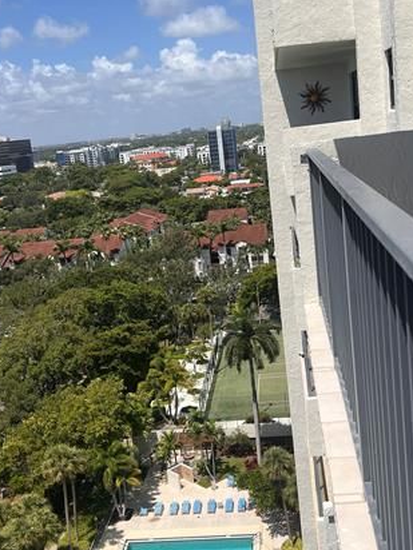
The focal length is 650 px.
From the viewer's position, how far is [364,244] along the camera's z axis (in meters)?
2.11

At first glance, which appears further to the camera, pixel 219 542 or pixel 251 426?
pixel 251 426

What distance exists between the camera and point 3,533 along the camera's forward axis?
48.8 ft

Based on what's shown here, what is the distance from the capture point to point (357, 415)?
2.94 m

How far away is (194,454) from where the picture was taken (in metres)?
25.5

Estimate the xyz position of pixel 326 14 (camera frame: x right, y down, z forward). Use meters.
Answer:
(1.46, -3.16, 7.83)

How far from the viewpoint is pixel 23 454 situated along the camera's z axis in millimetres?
21340

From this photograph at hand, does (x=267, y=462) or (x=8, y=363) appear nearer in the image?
(x=267, y=462)

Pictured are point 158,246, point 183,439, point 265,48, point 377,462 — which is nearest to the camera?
point 377,462

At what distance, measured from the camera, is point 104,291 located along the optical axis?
33128 mm

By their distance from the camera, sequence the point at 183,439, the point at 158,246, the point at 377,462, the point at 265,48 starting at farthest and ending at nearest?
1. the point at 158,246
2. the point at 183,439
3. the point at 265,48
4. the point at 377,462

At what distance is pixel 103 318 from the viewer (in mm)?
32393

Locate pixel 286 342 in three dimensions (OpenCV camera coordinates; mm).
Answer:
(1249, 1050, 10136)

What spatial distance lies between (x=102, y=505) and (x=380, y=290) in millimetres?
22770

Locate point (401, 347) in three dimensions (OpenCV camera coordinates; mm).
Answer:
(455, 170, 1516)

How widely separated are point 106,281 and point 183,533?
19.8 m

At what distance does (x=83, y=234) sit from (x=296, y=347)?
51.2 metres

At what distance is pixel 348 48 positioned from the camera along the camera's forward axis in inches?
348

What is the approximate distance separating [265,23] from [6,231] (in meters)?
65.7

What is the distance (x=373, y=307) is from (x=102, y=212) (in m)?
74.5

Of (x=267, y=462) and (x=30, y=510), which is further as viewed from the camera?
(x=267, y=462)

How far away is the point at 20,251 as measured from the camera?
56516mm

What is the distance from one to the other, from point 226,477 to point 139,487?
314 cm
